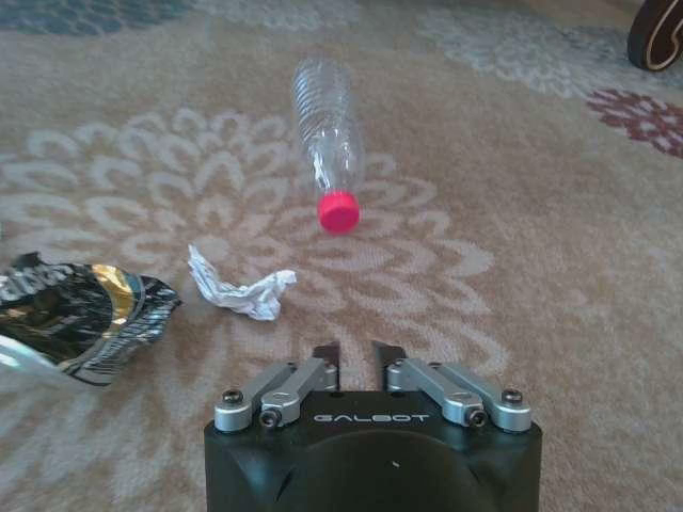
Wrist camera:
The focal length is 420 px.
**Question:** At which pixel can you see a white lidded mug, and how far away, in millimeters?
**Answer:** This photo doesn't show any white lidded mug.

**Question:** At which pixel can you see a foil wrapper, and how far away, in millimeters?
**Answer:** 75,314, 229 millimetres

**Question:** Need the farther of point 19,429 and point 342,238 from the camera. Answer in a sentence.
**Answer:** Point 342,238 is more distant.

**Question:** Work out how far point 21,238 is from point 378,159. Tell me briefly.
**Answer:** About 318 millimetres, straight-line.

